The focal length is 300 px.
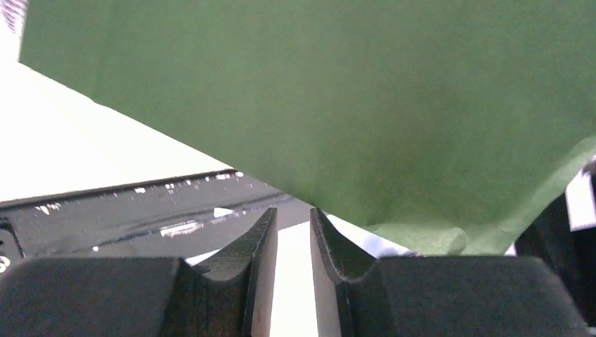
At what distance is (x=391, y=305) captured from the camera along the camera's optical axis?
3.6 centimetres

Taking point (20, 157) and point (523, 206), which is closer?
point (523, 206)

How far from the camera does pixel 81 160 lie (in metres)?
0.272

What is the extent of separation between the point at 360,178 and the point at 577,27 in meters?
0.096

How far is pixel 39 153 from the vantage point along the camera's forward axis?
0.824 ft

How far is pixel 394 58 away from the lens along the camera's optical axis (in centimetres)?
12.5

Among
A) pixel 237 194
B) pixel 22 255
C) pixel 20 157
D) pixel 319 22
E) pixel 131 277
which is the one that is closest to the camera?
pixel 131 277

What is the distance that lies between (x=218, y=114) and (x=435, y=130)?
0.100 meters

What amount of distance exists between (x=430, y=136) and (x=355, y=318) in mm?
100

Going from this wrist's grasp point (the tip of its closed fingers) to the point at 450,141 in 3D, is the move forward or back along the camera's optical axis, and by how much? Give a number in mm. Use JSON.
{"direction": "back", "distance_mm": 19}

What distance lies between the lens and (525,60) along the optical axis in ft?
0.373

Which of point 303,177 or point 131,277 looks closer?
point 131,277

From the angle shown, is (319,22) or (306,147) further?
(306,147)

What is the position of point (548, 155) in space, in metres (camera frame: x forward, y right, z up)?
(0.126, 0.105, 0.007)

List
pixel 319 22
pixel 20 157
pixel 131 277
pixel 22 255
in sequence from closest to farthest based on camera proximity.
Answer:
pixel 131 277, pixel 319 22, pixel 20 157, pixel 22 255

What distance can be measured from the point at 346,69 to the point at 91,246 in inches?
12.78

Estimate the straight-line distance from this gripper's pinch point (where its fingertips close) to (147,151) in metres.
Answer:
0.218

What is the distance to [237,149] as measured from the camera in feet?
0.494

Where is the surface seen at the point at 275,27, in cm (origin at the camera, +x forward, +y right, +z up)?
(13.0, -1.1, 6.3)

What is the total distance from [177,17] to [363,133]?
10.0 centimetres

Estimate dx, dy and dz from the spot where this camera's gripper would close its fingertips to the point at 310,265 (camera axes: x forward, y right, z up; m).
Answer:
(0.433, 0.023, -0.162)

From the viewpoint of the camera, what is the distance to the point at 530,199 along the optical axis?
0.132 meters

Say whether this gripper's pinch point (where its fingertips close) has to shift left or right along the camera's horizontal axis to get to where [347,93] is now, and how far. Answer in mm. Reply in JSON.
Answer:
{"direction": "right", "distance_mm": 23}

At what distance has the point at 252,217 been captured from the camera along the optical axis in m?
0.428

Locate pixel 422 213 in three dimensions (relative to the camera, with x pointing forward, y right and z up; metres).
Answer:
(0.145, 0.059, -0.020)

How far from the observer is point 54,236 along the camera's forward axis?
28.9 cm
